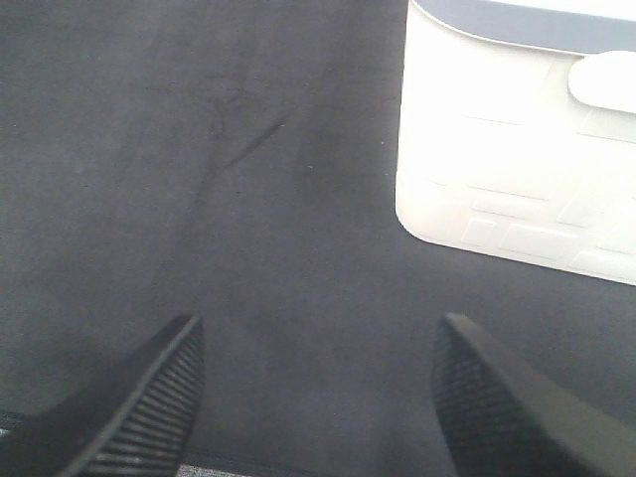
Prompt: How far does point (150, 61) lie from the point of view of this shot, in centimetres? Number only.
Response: 49.4

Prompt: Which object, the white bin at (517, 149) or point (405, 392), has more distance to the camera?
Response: point (405, 392)

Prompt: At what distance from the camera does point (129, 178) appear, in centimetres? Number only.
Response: 41.5

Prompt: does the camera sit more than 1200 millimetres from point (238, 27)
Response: No

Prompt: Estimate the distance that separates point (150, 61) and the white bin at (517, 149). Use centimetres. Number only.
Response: 37.8

